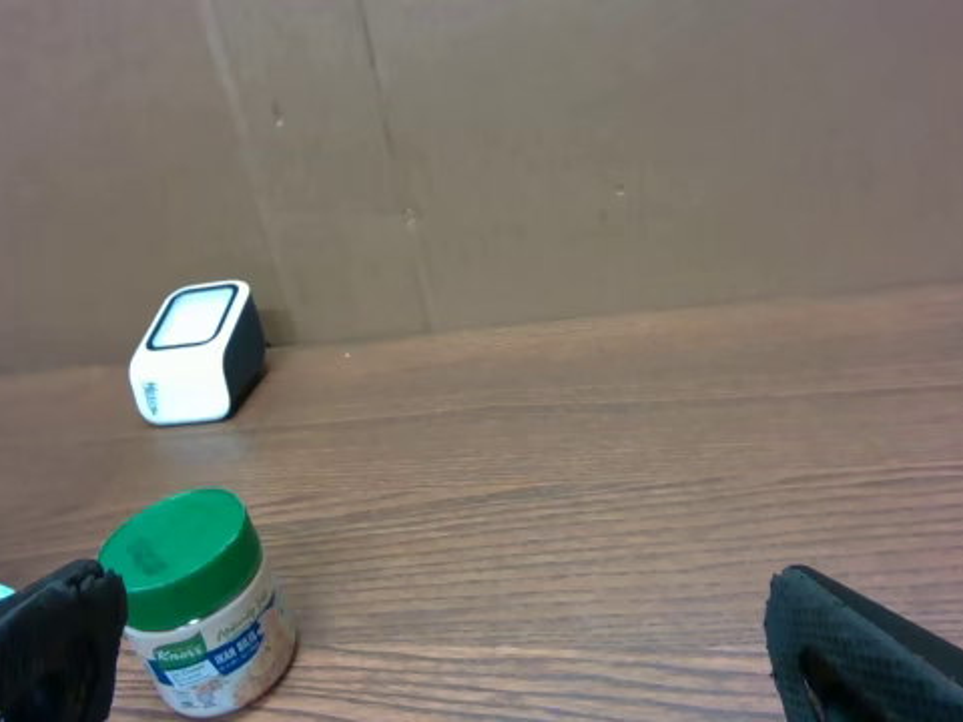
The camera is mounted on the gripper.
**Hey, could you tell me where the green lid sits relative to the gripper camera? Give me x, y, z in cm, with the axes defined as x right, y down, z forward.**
(-11.7, 8.3, 28.0)

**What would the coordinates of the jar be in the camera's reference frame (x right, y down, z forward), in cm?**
(-10.4, 11.7, 27.5)

